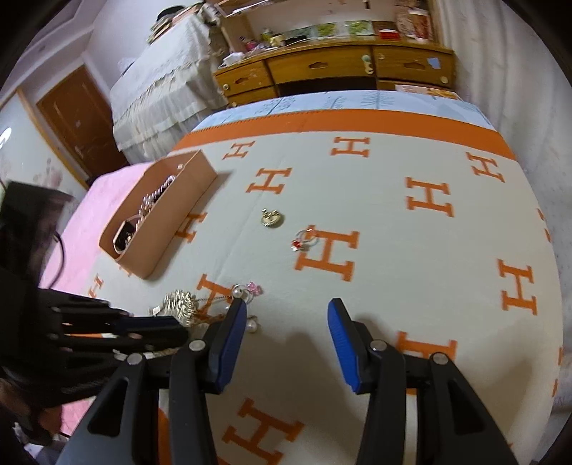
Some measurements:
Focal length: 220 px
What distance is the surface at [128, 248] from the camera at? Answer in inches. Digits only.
7.5
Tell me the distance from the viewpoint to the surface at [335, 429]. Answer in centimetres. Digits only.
10.0
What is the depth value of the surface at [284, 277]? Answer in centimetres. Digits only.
17.1
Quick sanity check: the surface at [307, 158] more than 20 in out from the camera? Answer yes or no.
No.
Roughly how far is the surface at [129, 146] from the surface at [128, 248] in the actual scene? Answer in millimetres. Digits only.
2173
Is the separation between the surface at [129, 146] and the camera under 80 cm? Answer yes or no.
No.
